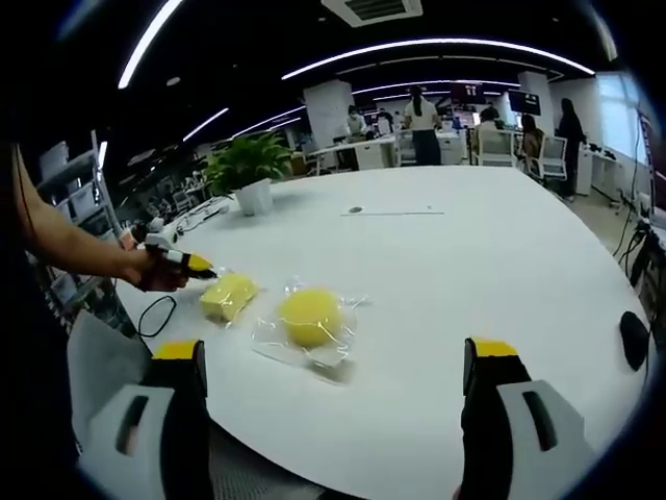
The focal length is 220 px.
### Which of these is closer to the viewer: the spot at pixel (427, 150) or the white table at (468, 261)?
white table at (468, 261)

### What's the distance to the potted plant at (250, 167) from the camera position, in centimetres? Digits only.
74.5

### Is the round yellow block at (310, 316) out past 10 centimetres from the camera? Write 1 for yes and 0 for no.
1

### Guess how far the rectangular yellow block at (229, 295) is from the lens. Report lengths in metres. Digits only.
0.342

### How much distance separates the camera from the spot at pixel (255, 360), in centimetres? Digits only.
25.1

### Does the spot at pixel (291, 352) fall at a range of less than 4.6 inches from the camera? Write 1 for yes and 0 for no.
0

